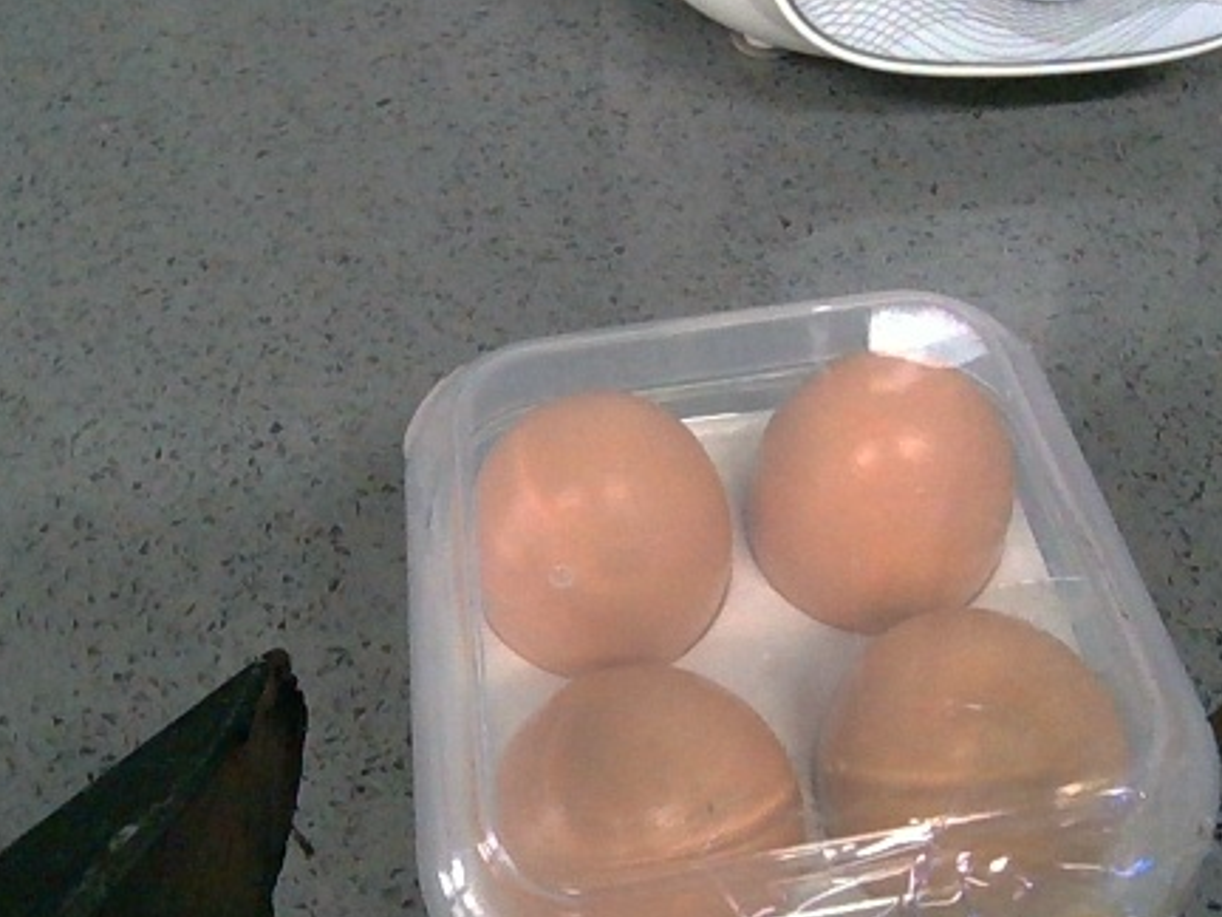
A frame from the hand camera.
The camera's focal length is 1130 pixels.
Width of the egg @ <878, 510> please. Tell me briefly.

Approximately 3.7 centimeters.

